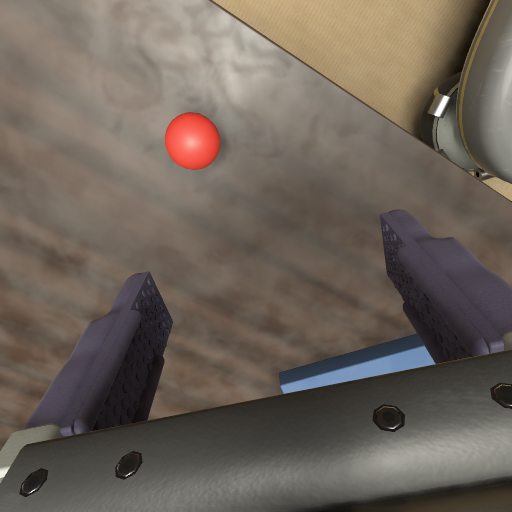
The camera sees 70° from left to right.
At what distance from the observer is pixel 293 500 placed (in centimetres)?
5.0

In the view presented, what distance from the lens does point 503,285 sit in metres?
0.088

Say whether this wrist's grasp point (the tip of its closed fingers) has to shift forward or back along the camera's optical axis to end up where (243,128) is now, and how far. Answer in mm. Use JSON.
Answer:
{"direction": "forward", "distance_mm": 154}

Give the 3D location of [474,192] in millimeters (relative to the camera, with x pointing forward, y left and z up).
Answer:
(338, -202, 59)

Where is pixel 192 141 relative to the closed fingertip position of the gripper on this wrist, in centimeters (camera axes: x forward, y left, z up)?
(11.7, 5.2, 9.1)

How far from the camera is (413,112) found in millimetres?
730

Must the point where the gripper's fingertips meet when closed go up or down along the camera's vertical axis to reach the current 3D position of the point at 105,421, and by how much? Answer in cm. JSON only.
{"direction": "down", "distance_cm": 3.9}

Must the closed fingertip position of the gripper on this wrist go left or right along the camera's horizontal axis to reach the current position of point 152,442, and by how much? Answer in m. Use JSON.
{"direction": "left", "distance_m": 0.023}

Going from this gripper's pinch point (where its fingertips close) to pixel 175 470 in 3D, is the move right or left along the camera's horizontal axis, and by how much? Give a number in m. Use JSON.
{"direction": "left", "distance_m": 0.018}

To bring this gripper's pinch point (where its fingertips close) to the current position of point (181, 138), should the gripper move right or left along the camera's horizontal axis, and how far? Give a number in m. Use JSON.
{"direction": "left", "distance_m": 0.060}

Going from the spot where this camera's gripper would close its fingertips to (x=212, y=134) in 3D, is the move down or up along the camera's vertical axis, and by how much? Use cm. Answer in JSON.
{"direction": "up", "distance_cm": 9.9}

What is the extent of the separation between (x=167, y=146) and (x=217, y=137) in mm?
39

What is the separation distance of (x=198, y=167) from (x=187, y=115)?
0.039m

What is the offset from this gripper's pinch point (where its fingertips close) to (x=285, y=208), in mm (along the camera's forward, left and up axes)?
(187, -22, 51)

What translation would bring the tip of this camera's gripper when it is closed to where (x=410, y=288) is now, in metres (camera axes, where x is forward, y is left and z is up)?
(-0.031, -0.046, -0.004)

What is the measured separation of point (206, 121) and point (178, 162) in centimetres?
3.8

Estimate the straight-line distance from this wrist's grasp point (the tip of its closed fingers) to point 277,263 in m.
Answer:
0.215

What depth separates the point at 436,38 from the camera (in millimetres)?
672

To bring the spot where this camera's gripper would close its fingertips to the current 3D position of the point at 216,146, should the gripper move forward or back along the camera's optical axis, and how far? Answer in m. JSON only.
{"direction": "forward", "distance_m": 0.131}

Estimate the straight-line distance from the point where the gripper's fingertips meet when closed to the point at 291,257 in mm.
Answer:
214
